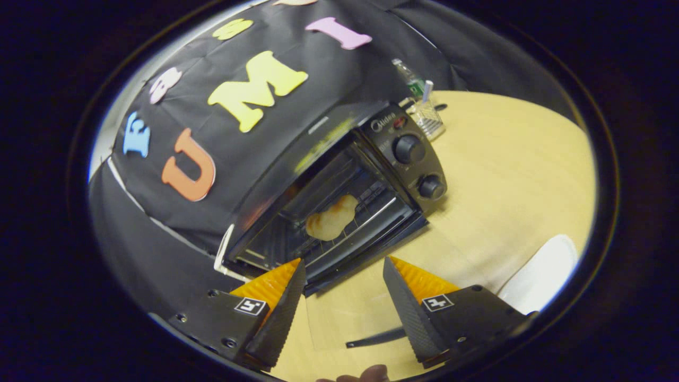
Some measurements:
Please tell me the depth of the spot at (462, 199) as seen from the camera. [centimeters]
I'd estimate 22.4 cm.
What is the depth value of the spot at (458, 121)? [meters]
Looks like 0.316 m.
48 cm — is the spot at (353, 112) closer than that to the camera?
yes
